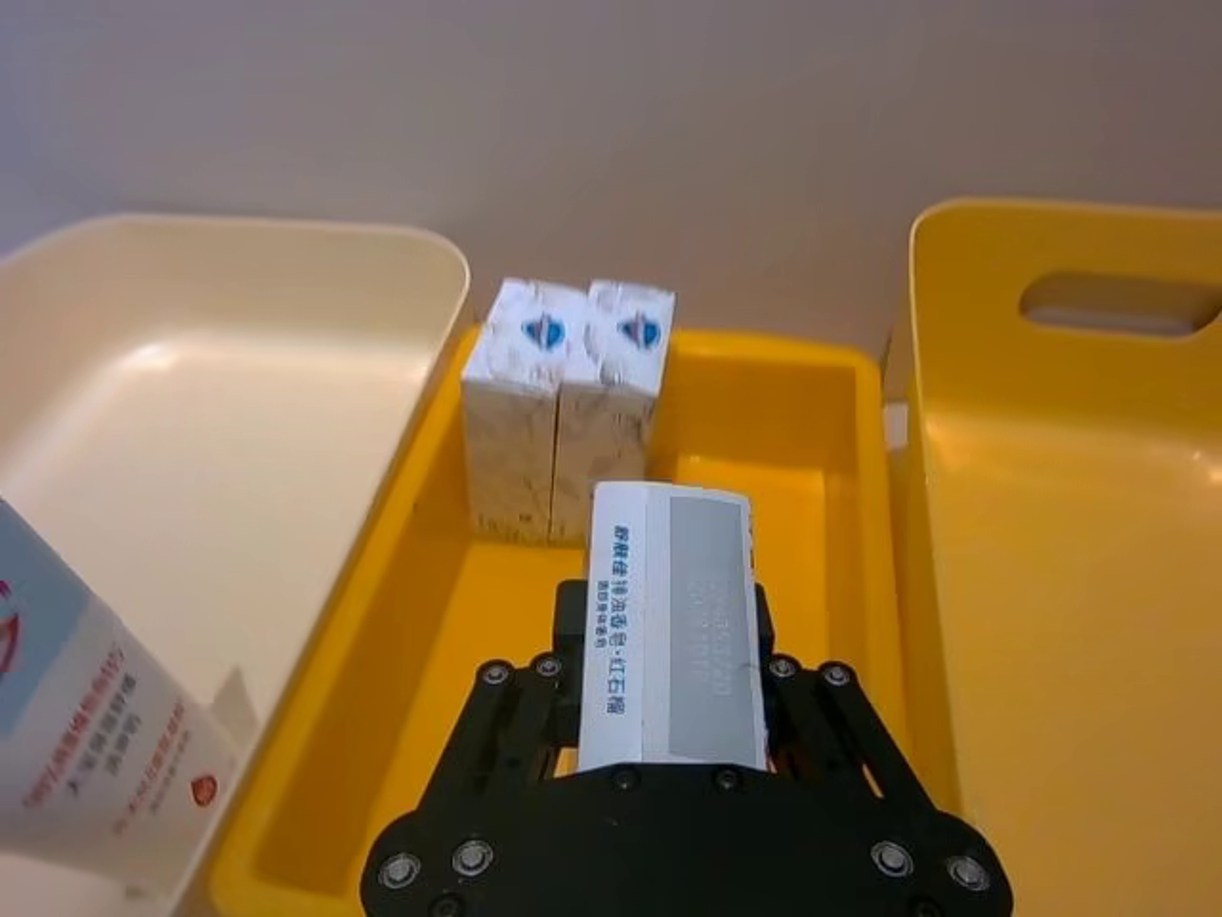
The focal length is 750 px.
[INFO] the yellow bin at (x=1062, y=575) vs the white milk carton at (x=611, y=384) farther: the yellow bin
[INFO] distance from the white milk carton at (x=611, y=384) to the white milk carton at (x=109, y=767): 18 cm
